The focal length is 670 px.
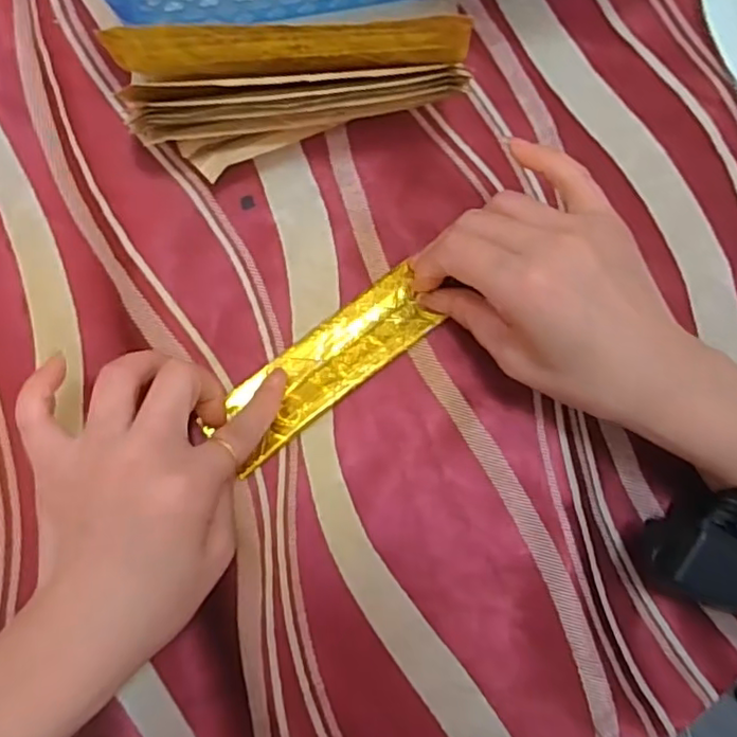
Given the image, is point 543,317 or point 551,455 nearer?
point 543,317

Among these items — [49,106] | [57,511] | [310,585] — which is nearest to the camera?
[57,511]

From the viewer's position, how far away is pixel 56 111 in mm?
336

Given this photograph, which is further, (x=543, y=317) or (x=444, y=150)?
(x=444, y=150)

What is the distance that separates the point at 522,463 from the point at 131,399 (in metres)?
0.181

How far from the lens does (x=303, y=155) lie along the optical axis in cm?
33.7

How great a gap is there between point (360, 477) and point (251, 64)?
0.634 ft

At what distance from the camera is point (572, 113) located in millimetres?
358

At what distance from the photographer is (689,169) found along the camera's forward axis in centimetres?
35.7

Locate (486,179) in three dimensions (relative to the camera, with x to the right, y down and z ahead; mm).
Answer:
(61, -97, 342)

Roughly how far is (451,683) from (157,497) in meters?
0.160

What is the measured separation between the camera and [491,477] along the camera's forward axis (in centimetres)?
32.0

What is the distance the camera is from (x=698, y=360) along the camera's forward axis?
10.74 inches

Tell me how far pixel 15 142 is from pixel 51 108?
25mm

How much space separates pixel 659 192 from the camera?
351 mm

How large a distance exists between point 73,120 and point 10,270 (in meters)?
0.081

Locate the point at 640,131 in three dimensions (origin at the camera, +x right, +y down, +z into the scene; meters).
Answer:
(0.143, -0.125, 0.352)

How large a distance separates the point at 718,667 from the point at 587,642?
67 mm

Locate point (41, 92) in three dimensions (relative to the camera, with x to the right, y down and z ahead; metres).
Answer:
(-0.169, -0.143, 0.345)

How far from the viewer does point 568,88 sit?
359 millimetres

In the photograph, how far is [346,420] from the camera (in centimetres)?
32.1

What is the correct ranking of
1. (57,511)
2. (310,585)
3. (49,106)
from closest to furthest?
(57,511), (310,585), (49,106)
